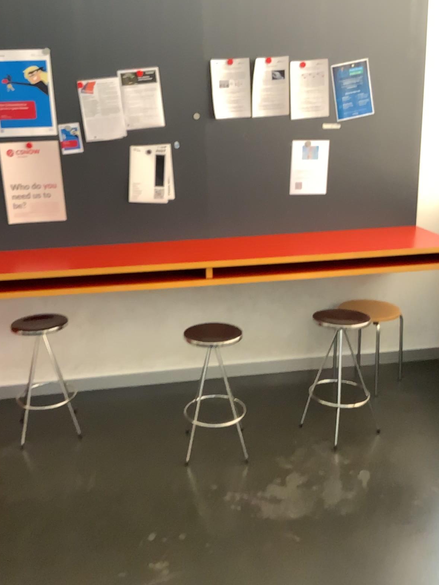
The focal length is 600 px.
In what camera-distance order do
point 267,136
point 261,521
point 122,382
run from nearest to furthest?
point 261,521, point 267,136, point 122,382

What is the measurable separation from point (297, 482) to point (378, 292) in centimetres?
154

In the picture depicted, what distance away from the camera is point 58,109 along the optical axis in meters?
3.07

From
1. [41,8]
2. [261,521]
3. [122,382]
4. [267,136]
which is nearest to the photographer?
[261,521]

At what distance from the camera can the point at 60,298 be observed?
3.24 m

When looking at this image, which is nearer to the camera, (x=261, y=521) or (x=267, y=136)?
(x=261, y=521)

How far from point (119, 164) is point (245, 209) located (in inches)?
29.2

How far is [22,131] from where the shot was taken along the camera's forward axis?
3053 mm

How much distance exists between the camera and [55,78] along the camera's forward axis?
3030 mm

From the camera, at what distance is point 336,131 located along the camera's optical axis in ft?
10.9

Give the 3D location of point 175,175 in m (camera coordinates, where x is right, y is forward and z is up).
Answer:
(-0.24, 3.25, 0.64)

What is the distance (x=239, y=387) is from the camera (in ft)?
11.6

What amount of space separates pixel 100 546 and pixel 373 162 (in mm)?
2440

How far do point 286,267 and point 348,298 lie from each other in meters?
0.89

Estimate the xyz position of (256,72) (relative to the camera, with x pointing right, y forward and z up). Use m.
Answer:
(0.20, 3.16, 1.18)

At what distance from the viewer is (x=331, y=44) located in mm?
3193

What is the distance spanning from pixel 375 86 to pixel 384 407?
5.83 ft

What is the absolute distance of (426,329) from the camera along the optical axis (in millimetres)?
3864

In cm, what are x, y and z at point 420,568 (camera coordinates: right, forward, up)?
(71, 217, -97)

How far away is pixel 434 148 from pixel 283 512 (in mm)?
2281

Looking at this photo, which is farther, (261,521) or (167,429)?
(167,429)

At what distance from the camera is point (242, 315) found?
11.9 feet

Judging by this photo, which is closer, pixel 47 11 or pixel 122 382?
pixel 47 11
